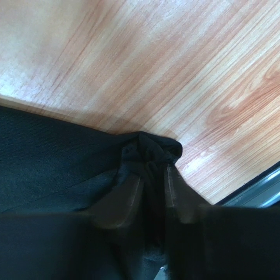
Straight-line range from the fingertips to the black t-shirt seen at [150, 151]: 15 millimeters.
